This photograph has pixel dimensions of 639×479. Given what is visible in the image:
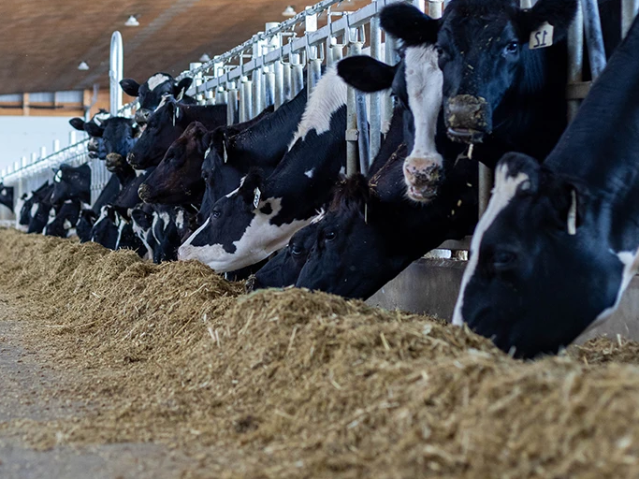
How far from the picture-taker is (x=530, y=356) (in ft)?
13.0

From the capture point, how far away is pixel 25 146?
156ft

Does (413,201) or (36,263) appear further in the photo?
(36,263)

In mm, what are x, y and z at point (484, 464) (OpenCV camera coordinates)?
(349, 481, 2681)

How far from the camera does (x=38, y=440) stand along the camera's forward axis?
3.44 m

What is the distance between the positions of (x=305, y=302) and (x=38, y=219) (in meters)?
17.3

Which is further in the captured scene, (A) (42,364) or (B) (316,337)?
(A) (42,364)

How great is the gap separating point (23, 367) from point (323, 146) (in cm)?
328

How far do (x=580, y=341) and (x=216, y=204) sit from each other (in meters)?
4.06

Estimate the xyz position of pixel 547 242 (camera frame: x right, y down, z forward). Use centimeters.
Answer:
(71, 1, 400)

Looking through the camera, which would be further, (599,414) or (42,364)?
(42,364)

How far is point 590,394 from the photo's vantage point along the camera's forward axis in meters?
2.61

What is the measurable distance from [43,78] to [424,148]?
3726cm

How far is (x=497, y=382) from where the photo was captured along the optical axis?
2872mm

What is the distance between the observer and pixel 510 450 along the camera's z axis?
2662mm

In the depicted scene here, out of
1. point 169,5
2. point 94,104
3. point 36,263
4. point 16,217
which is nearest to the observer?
point 36,263

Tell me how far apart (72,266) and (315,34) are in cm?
253

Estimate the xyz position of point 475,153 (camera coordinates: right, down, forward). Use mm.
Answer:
(665, -367, 5434)

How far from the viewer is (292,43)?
9.36 metres

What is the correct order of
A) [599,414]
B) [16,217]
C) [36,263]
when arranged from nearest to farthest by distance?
1. [599,414]
2. [36,263]
3. [16,217]

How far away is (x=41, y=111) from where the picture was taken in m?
47.3

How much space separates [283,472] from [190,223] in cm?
718

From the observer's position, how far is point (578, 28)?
5360mm
